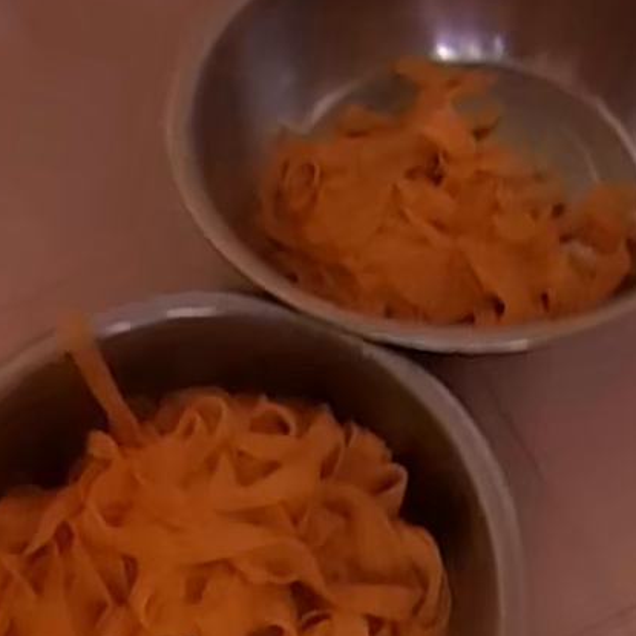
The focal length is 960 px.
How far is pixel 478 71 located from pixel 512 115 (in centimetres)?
10.4

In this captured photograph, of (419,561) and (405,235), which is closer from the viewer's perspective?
(419,561)

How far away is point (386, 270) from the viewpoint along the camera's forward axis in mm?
1040

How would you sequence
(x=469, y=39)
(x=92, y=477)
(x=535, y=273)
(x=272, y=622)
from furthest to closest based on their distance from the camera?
(x=469, y=39), (x=535, y=273), (x=92, y=477), (x=272, y=622)

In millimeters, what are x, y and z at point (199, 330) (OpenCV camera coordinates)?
(-112, 12, 919)

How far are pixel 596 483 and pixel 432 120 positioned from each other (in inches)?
19.12

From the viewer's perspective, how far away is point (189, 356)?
0.95 meters

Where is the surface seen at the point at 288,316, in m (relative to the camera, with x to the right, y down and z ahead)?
(-0.027, -0.001, 0.903)

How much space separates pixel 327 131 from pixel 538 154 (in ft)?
0.93

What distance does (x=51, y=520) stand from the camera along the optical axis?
2.791 ft

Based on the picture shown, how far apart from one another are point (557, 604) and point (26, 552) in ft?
1.55

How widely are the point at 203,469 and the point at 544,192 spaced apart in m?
0.51

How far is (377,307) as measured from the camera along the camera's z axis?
0.94m

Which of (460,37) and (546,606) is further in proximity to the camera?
(460,37)

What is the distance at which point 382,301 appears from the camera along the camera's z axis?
0.95 metres

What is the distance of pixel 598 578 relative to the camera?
2.885ft

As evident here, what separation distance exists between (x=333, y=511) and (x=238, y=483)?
8.6 centimetres

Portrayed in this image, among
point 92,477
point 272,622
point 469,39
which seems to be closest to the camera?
point 272,622

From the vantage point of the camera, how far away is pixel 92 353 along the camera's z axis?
35.35 inches

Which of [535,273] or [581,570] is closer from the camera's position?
[581,570]

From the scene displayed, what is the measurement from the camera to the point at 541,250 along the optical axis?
3.308 feet

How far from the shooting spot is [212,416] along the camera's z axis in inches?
35.43

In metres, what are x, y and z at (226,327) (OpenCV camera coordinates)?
(-0.087, 0.009, 0.914)
